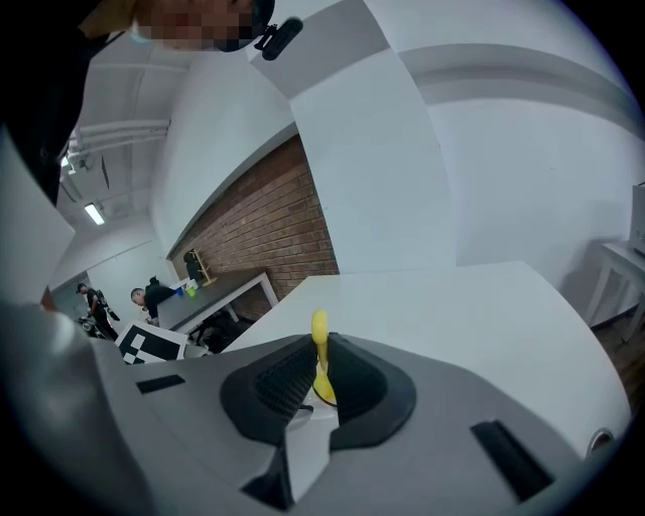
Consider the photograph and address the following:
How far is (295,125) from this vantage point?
51.1cm

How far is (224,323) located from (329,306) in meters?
2.193

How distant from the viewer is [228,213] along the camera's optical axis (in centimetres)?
111.0

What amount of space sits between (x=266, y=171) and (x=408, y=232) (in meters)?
0.818

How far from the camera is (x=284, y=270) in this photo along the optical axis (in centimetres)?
105.4

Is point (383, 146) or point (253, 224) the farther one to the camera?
point (253, 224)

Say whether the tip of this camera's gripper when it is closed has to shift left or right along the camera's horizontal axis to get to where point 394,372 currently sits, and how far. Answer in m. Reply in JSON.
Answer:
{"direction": "right", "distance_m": 0.038}

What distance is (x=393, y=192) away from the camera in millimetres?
397

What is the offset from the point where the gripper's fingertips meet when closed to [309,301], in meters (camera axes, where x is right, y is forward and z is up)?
(-0.036, 0.374, -0.085)

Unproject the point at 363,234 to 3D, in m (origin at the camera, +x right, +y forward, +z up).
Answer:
(0.135, 0.495, 0.084)

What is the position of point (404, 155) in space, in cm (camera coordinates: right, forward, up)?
(22.3, 33.9, 28.3)

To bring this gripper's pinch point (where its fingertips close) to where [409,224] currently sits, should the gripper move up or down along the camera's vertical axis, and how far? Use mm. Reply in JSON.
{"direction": "up", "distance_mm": 157}

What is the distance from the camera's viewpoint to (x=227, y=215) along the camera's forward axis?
3.682 ft

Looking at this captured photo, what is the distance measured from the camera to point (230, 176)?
78.8 cm

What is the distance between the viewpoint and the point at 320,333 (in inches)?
3.58

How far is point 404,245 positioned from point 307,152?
0.452 m

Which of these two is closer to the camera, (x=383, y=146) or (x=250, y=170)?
(x=383, y=146)

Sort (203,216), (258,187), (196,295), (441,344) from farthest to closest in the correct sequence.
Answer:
(203,216) > (196,295) > (258,187) > (441,344)

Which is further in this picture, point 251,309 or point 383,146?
point 251,309

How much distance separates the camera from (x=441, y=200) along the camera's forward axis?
33.6cm

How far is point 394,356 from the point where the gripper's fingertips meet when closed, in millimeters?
60

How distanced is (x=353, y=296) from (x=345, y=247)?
0.624ft

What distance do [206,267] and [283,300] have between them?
6.523ft

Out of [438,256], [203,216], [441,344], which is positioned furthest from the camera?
[203,216]

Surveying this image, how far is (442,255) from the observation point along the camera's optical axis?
388mm

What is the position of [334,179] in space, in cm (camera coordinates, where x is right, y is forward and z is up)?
(3.6, 46.6, 26.2)

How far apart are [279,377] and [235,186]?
1.230m
